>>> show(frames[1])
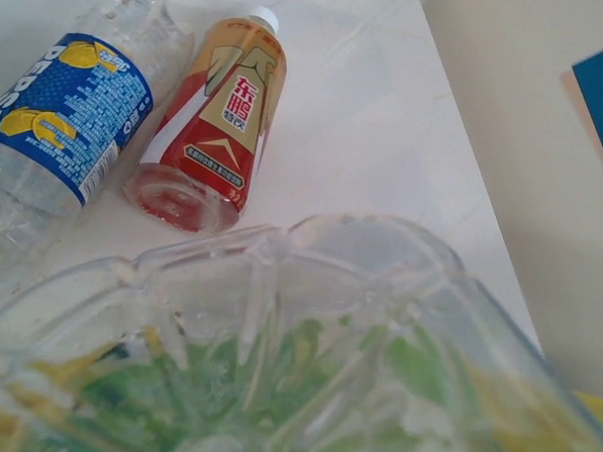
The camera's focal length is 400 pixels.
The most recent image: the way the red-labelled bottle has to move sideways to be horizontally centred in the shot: right.
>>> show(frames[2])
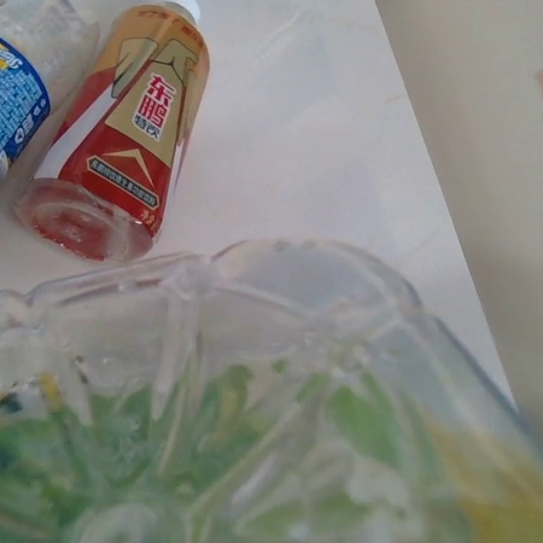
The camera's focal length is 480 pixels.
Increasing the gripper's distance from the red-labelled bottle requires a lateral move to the right.
